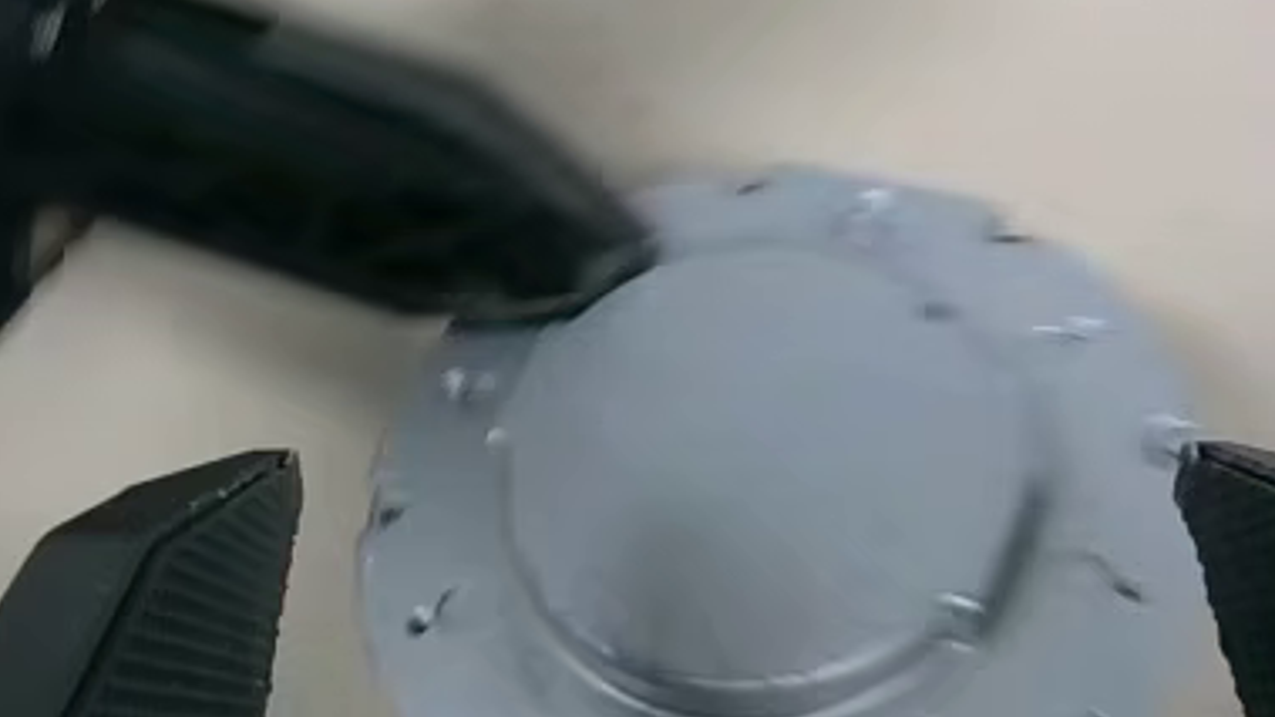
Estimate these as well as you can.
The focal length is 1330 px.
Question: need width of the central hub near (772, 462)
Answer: 2.3 inches.

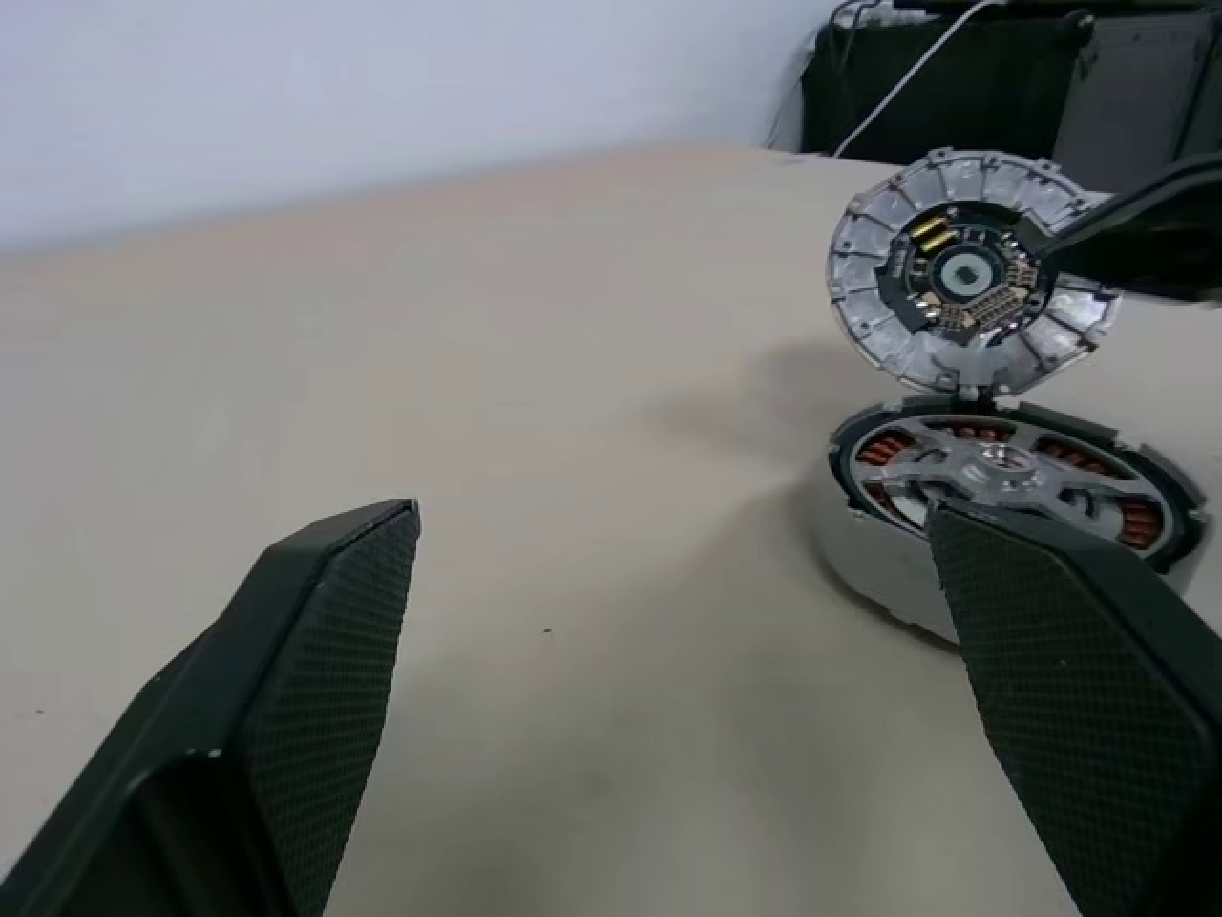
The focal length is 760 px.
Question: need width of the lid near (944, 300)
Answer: 3.2 inches.

